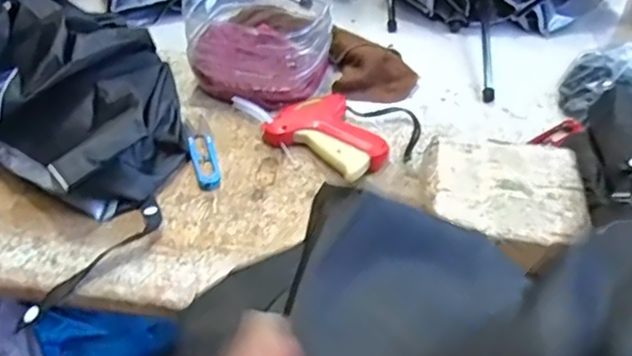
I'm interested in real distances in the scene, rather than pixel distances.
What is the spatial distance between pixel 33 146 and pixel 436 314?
46.4 cm

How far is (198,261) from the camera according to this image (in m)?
0.501

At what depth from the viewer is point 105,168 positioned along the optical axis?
52.8 cm

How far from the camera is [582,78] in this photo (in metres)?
0.669

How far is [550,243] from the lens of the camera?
45.9cm

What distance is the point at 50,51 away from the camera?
1.816 feet

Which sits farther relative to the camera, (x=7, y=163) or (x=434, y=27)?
(x=434, y=27)

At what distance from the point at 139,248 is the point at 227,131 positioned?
175 mm

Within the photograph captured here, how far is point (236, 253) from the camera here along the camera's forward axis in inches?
19.96

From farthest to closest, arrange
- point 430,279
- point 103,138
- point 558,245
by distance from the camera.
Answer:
point 103,138 → point 558,245 → point 430,279

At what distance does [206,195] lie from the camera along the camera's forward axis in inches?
22.04

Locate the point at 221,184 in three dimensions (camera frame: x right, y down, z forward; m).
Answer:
(-0.094, 0.006, 0.568)

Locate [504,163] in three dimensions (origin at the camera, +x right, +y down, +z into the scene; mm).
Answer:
(171, -13, 519)

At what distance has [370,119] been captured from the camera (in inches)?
25.49

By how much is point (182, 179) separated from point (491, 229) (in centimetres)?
29.9

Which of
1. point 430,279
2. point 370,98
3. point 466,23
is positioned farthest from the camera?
point 466,23

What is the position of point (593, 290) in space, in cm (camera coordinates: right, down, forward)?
(7.7, 3.1, 15.9)

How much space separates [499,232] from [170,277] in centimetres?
27.8

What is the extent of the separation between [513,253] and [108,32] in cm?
45.1

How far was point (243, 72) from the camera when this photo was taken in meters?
0.644

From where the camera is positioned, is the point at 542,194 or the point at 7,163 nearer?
the point at 542,194

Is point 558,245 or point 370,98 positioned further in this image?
point 370,98

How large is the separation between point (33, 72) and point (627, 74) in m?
0.638
